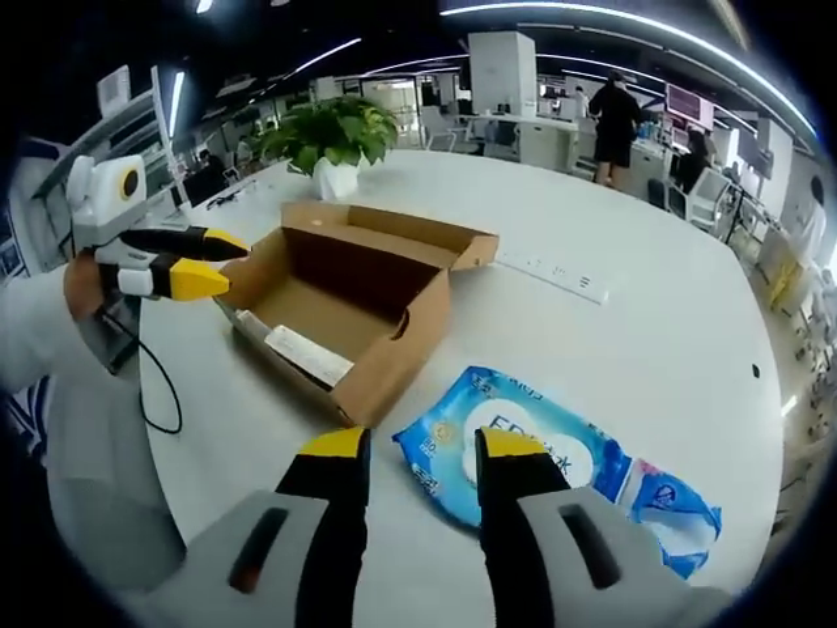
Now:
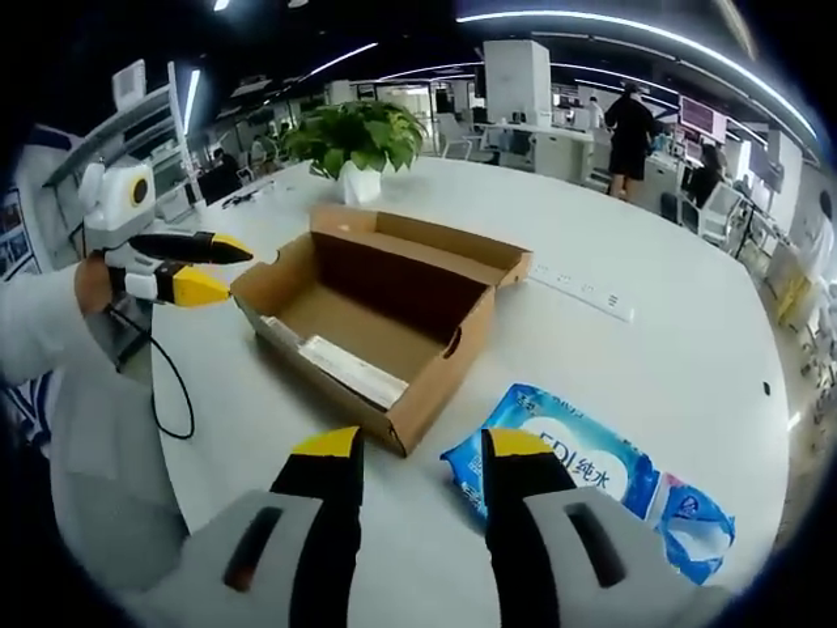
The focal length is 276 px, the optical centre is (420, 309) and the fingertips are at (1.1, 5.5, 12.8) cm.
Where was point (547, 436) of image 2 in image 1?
[502, 419]
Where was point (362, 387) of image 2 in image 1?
[315, 370]
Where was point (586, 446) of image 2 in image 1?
[546, 430]
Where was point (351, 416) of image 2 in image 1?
[308, 399]
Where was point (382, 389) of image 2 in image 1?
[333, 370]
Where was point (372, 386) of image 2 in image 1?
[324, 368]
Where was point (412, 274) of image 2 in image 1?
[378, 263]
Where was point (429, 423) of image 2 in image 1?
[388, 406]
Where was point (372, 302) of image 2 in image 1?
[340, 293]
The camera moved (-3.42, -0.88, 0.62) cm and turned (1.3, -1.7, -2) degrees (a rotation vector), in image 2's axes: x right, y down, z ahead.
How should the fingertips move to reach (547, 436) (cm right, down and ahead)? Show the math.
Match in image 1: (502, 419)
Lens distortion: too large to triangulate
Estimated depth: about 18.7 cm
Right of the camera: about 10.1 cm
Down from the camera: about 10.1 cm
Offset = (right, down, depth) - fingertips = (10.1, 10.1, 18.7) - (1.1, 5.5, 12.8) = (9.0, 4.6, 5.9) cm
Between the fingers? no
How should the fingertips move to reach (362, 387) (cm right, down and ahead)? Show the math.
Match in image 1: (315, 370)
Lens distortion: too large to triangulate
Estimated depth: about 20.6 cm
Right of the camera: about -4.6 cm
Down from the camera: about 6.1 cm
Offset = (right, down, depth) - fingertips = (-4.6, 6.1, 20.6) - (1.1, 5.5, 12.8) = (-5.7, 0.6, 7.8) cm
Between the fingers? no
